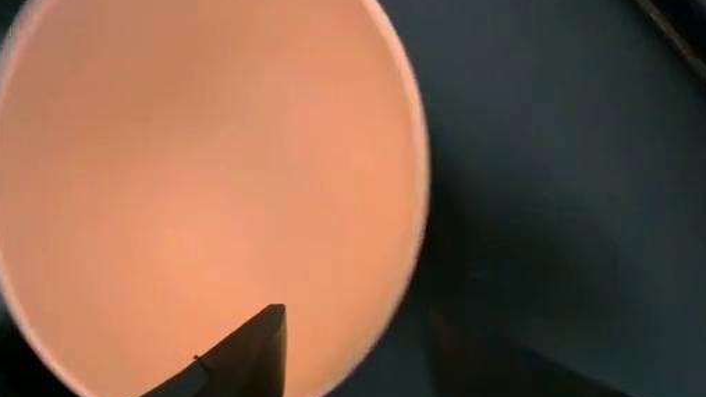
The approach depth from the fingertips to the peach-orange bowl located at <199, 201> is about 8.1 centimeters.
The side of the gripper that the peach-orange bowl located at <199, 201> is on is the left.
